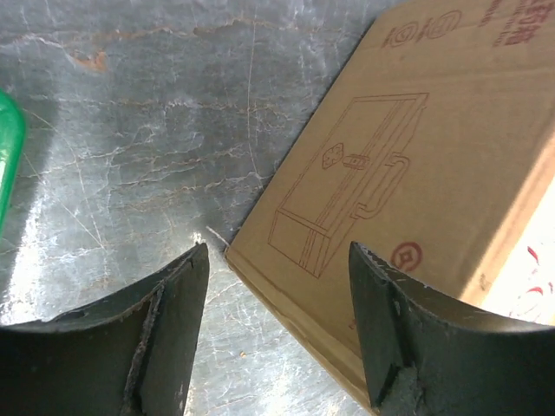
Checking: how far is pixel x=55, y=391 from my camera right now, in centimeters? 5.5
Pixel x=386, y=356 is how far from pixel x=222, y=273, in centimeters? 20.5
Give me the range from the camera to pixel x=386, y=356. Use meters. 0.097
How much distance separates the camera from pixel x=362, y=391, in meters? 0.134
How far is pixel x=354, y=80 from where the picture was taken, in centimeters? 26.1
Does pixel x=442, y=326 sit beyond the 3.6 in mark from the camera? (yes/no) No
